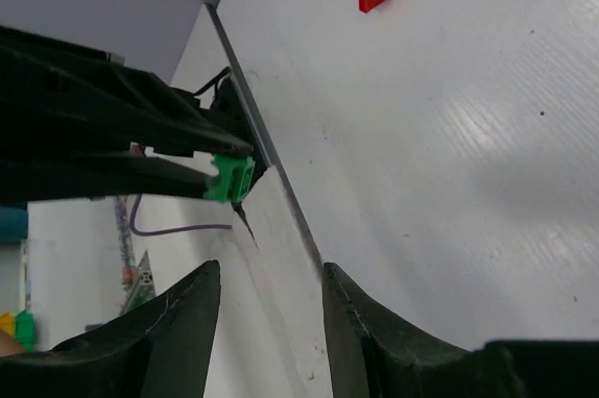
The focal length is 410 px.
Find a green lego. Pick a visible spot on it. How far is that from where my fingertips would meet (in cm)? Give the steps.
Where the fingertips would meet: at (270, 269), depth: about 14.9 cm
Green lego: at (230, 177), depth: about 17.4 cm
Ahead = object depth - fingertip depth = 17.4 - 14.9 = 2.5 cm
Right of the fingertips: about -1.8 cm
Down from the fingertips: about -3.6 cm
Straight-line distance = sqrt(ahead^2 + right^2 + down^2) = sqrt(2.5^2 + (-1.8)^2 + (-3.6)^2) = 4.7 cm
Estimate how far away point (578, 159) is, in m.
0.26
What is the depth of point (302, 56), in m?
0.50
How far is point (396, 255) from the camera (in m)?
0.37
